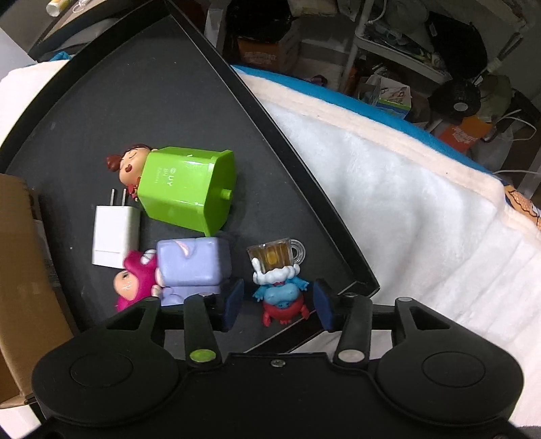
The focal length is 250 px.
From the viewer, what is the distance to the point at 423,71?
0.417m

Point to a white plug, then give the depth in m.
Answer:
(115,236), 0.158 m

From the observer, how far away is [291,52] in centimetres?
58.2

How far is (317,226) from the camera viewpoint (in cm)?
17.9

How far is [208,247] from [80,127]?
0.209 meters

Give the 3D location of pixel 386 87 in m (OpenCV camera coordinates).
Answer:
(0.225, -0.284, 0.430)

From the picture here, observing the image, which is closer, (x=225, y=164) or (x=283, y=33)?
(x=225, y=164)

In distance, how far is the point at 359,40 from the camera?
1.360 feet

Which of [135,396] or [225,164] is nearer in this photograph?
[135,396]

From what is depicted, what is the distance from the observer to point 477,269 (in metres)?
0.163

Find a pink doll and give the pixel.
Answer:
[135, 284]

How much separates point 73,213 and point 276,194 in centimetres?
19.3

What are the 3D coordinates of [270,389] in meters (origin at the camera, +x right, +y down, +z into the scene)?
(-0.002, 0.036, 0.047)

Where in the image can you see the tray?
[189, 88]

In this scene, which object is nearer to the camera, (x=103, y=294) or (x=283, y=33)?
(x=103, y=294)

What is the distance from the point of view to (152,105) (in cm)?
18.8

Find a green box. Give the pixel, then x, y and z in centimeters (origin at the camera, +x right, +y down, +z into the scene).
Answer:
[189, 192], at (-4.8, -1.7, 13.2)

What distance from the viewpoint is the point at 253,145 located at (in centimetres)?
18.4

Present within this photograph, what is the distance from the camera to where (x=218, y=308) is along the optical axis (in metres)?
0.095

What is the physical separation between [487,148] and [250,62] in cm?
75.0

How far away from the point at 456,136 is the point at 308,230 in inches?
24.47

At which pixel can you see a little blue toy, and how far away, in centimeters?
(280,287), 15.5 centimeters

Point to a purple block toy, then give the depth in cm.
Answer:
[194, 267], 13.5 cm
